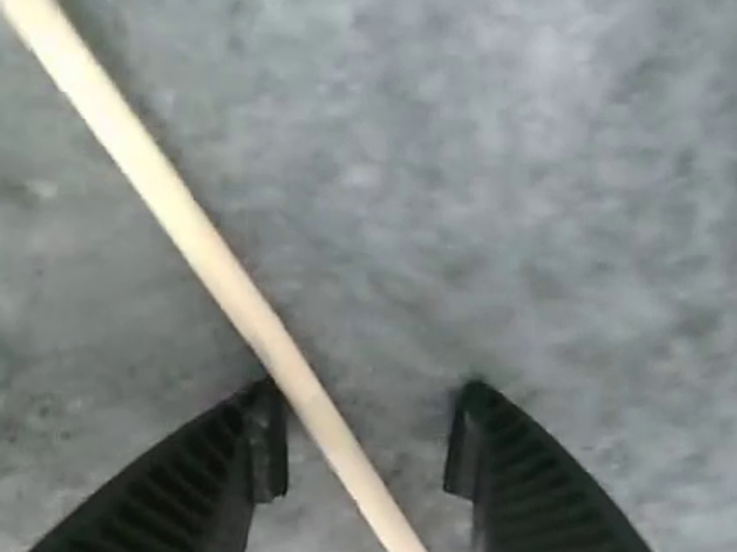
Question: depth of the surface at column 702, row 428
Answer: 15.1 centimeters

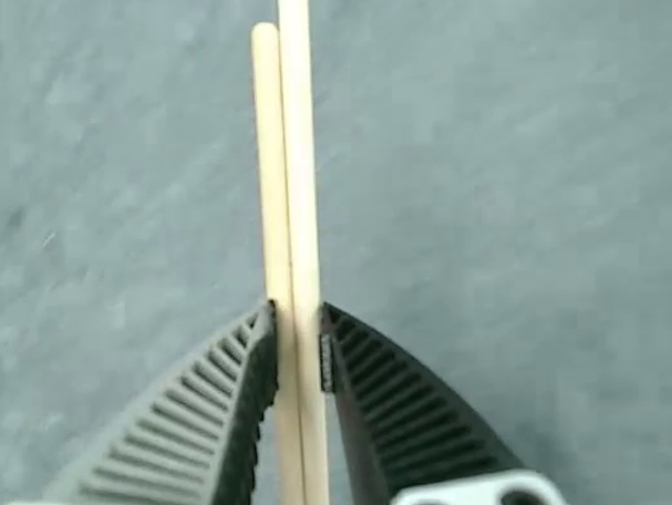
Question: depth of the surface at column 121, row 72
Answer: 23.6 centimeters

